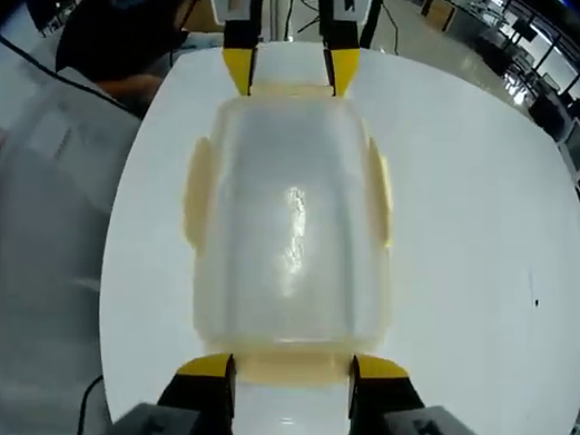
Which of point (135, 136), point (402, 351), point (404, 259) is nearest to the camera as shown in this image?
point (402, 351)

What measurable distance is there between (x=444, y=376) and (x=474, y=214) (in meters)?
0.199

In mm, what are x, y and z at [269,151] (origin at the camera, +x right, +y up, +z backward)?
(-17, 56, -194)

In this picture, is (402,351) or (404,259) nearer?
(402,351)

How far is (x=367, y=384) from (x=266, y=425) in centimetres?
14.8

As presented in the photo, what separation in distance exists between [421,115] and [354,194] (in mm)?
229

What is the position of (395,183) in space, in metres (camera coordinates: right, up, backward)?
(0.117, 0.041, -0.240)

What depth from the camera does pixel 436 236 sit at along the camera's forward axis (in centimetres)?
21.8

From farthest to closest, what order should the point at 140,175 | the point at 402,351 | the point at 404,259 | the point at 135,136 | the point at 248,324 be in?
the point at 135,136 > the point at 140,175 > the point at 404,259 > the point at 402,351 > the point at 248,324

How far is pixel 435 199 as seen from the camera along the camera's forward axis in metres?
0.236

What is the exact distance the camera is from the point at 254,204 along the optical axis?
0.599 feet

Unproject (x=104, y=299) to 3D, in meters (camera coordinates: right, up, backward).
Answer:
(-0.200, -0.081, -0.181)

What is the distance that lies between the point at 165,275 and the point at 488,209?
39.9cm

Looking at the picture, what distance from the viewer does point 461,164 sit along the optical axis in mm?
262

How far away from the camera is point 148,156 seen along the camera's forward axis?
0.248 meters

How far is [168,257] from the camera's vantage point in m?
0.202

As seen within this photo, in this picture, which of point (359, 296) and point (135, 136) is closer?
point (359, 296)

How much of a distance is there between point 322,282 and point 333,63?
0.159 metres

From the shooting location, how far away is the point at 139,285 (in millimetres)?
190

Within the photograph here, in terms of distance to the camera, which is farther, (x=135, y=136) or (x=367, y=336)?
(x=135, y=136)

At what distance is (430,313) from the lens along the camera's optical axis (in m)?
0.187

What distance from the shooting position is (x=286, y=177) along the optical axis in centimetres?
18.9

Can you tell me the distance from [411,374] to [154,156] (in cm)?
37.2
